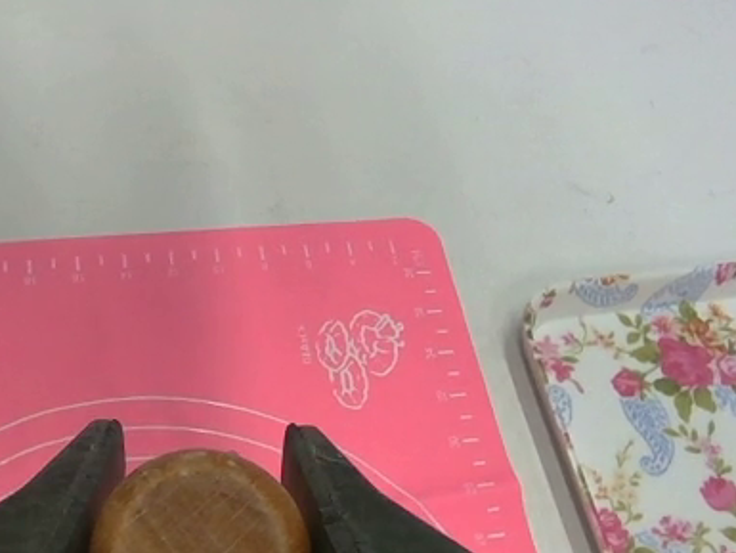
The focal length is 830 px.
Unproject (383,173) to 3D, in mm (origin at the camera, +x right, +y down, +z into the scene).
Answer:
(5, -47, 397)

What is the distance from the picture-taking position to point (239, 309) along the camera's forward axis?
0.339 metres

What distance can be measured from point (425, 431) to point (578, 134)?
0.616 feet

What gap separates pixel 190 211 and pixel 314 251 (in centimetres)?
5.7

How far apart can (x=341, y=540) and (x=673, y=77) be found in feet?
1.455

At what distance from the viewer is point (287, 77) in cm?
41.4

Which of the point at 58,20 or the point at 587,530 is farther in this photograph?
the point at 58,20

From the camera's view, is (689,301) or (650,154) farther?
(650,154)

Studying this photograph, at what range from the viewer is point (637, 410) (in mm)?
360

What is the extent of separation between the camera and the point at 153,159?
1.205 ft

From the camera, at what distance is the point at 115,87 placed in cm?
38.4

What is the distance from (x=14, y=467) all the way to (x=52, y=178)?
0.432 feet

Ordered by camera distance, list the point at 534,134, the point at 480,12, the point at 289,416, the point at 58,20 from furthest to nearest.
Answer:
the point at 480,12 > the point at 534,134 > the point at 58,20 > the point at 289,416

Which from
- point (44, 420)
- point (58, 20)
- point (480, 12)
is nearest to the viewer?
point (44, 420)

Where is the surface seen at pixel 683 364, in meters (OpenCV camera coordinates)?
(0.131, 0.038, 0.379)

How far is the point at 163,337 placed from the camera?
323 mm

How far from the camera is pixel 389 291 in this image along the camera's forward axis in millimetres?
362

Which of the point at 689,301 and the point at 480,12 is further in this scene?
the point at 480,12

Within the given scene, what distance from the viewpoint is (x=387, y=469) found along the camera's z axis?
319 millimetres

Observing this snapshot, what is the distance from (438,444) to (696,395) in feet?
0.382

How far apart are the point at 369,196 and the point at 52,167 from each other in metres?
0.143

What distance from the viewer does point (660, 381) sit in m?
0.371

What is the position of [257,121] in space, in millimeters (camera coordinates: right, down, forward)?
(-53, -72, 394)
